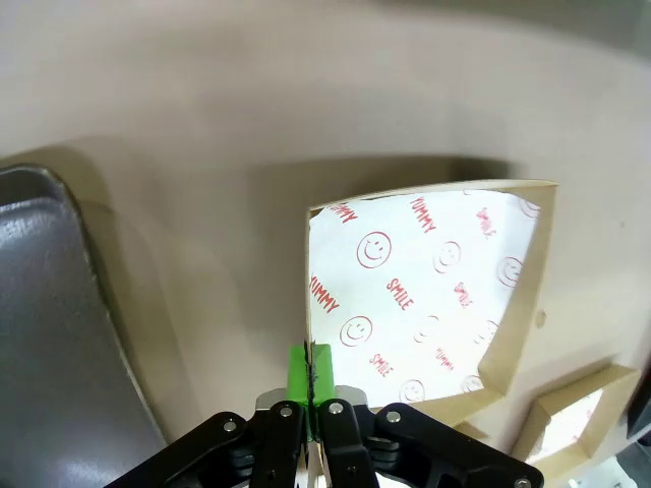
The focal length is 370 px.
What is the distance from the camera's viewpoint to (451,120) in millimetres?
163

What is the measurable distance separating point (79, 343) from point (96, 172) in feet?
0.328

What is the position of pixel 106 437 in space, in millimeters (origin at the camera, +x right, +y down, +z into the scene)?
(-153, 133, 202)

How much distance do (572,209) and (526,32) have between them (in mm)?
111

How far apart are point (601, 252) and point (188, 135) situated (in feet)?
0.888

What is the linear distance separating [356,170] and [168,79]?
0.309 ft

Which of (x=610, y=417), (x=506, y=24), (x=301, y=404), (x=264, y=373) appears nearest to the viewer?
(x=301, y=404)

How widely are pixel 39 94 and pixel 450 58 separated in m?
0.198

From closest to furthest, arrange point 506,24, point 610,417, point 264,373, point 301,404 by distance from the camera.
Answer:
point 301,404 → point 506,24 → point 264,373 → point 610,417

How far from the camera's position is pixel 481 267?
184 millimetres

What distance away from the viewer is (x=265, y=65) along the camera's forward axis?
5.60 inches

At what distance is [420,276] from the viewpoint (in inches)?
6.97

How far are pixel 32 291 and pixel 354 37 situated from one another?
212mm

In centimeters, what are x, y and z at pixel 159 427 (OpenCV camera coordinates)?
(-10.7, 11.6, 20.2)

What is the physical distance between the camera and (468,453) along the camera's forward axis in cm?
7.9

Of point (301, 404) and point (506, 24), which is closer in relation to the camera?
point (301, 404)

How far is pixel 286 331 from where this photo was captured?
0.192 m

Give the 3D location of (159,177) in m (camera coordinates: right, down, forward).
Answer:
(-0.074, -0.032, 0.152)

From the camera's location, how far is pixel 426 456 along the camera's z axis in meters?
0.085

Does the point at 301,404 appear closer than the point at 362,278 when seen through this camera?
Yes

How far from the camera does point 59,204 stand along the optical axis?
14.5 cm

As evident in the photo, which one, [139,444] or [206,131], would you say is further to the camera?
[139,444]

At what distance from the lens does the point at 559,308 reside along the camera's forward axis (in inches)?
8.72
